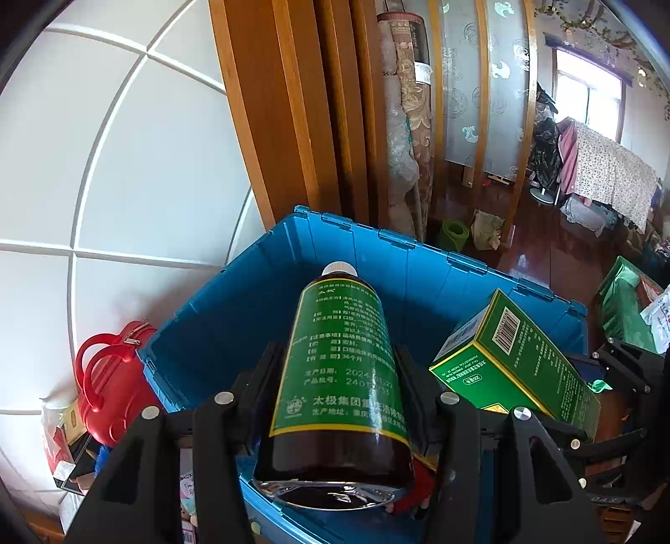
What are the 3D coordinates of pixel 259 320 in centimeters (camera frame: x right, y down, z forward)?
(-15.1, 7.7, 50.0)

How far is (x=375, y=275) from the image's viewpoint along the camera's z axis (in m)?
0.467

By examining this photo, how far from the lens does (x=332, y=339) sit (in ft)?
0.302

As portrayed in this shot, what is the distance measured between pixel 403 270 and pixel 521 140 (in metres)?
1.029

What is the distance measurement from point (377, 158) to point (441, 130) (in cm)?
51.6

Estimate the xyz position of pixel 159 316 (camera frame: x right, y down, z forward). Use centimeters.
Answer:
(-43.5, 8.4, 52.9)

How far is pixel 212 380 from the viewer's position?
16.75 inches

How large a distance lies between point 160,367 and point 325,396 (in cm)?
33.0

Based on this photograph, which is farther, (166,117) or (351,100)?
(351,100)

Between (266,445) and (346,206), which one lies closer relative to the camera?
(266,445)

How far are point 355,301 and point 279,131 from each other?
0.527 m

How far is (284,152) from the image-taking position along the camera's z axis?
0.526 meters

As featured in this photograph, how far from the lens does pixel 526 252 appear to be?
5.591 ft

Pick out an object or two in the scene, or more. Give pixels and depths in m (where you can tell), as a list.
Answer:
- green box (515, 360)
- brown bottle (339, 377): 0.078 m
- blue bin (235, 310): 0.441 m

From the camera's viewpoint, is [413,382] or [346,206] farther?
[346,206]

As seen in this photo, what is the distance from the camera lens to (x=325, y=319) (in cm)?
10.2

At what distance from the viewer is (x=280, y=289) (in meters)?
0.526

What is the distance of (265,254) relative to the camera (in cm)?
47.0
